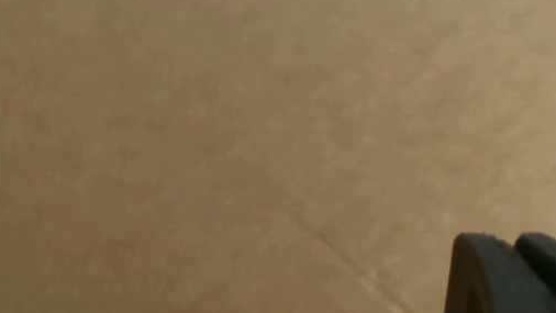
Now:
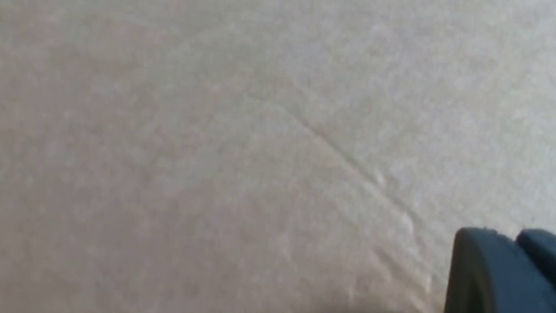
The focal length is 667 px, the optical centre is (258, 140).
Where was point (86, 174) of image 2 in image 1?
[121, 283]
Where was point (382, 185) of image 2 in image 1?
[375, 279]
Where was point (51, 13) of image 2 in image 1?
[91, 148]
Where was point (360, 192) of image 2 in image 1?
[355, 287]
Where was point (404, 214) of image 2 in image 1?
[395, 305]
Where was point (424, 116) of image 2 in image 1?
[410, 217]
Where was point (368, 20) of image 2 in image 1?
[358, 135]
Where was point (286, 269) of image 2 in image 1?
out of view
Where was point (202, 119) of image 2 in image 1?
[218, 230]
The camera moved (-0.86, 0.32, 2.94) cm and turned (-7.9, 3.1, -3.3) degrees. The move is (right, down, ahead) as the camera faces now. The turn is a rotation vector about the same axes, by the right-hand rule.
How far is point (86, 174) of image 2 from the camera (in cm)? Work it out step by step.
Same point in image 1: (121, 283)
Lens distortion: small
With the camera's turn undone = (121, 283) rotated by (7.9, -3.1, 3.3) degrees = (81, 181)
Parallax in y = 181 − 174 = 7 px, too small to triangulate
Depth by eye ≈ 14.0 cm
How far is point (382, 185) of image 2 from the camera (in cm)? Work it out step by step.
Same point in image 1: (375, 279)
Lens distortion: small
With the camera's turn undone = (375, 279) rotated by (7.9, -3.1, 3.3) degrees = (331, 190)
Parallax in x = 331 − 382 = -51 px
Pixels from centre = 331 − 258 = 73 px
Depth = (focal length × move right − pixels from centre × move ahead) / parallax = (667 × (-0.86) − 73 × 2.94) / (-51) = (-573.62 − 214.62) / (-51) = -788.24 / (-51) = 15.5 cm
